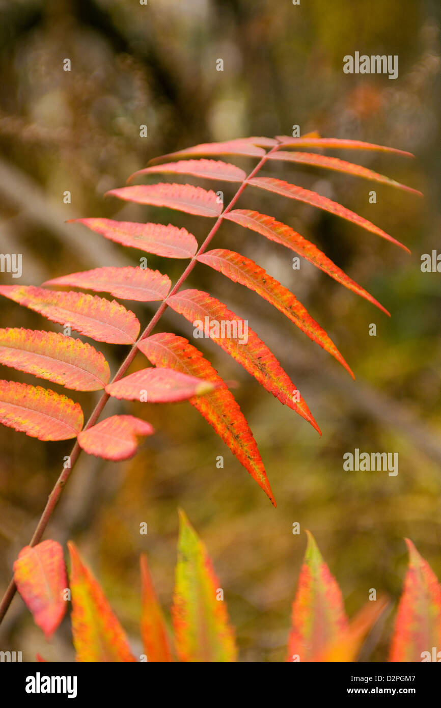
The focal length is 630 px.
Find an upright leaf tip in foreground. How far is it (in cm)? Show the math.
Pixel: (199, 603)
Endpoints: (181, 510), (209, 661)
Size in the image = √((209 - 181)² + (661 - 510)²) = 154 px
Actual size ≈ 5.7 cm
Distance from the camera = focal length · actual size / size in the image = 630 · 5.7 / 154 = 23.3 cm
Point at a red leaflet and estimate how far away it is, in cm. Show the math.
Pixel: (212, 401)
Endpoints: (160, 333), (275, 505)
Size in the image = √((275 - 160)² + (505 - 333)²) = 207 px
Actual size ≈ 8.9 cm
Distance from the camera = focal length · actual size / size in the image = 630 · 8.9 / 207 = 27.1 cm
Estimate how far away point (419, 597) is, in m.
0.229
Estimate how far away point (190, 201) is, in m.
0.358
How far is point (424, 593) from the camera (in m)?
0.229
